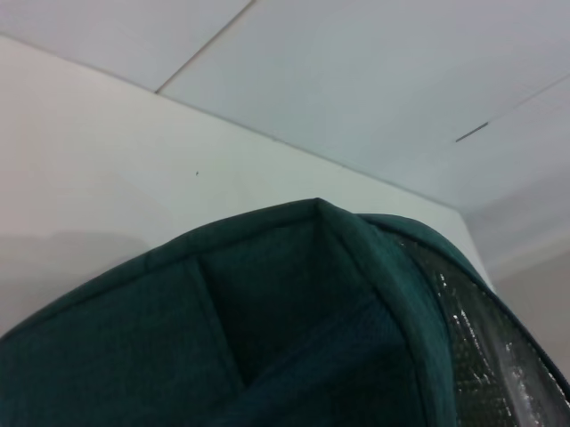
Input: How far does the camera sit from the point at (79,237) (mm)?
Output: ~322 mm
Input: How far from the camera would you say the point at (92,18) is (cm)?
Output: ~35.1 cm
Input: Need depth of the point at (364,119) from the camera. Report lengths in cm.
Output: ~55.4 cm
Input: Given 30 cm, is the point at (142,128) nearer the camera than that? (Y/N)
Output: N
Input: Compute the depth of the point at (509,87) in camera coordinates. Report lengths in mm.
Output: ~566 mm
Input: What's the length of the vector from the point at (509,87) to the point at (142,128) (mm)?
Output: ~382 mm
